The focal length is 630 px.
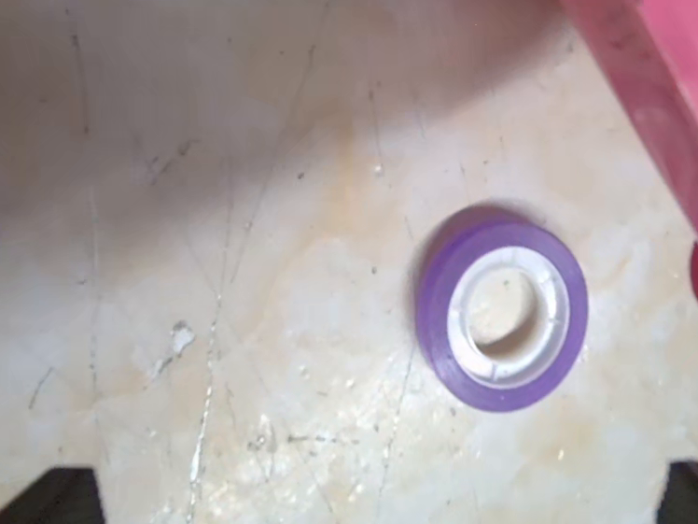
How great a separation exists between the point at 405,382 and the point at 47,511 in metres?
0.115

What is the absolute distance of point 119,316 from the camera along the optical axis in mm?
168

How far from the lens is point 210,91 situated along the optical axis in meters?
0.160

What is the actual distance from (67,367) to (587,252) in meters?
0.152

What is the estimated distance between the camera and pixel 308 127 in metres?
0.169

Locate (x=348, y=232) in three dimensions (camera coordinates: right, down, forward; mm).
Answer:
(0, -9, 178)

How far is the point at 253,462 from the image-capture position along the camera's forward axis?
186 millimetres

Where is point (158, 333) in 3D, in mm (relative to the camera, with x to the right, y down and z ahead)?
(-49, 16, 171)

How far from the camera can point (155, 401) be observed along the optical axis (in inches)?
6.89

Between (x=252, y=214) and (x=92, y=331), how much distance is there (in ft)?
0.157

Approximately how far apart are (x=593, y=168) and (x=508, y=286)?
0.145 feet

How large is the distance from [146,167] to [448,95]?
85 mm

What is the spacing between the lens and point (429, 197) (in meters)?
0.182

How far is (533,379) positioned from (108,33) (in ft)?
0.495

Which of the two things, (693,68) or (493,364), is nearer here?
(693,68)

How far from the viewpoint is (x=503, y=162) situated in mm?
185

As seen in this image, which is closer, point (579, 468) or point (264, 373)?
point (264, 373)

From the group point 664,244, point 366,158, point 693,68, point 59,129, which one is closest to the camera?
point 693,68

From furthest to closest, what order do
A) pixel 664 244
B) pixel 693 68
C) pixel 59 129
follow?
pixel 664 244
pixel 59 129
pixel 693 68

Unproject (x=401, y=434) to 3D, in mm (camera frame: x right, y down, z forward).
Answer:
(16, 45, 196)

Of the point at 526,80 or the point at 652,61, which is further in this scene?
the point at 526,80

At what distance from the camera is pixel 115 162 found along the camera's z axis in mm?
159

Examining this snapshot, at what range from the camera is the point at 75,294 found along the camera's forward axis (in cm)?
16.4
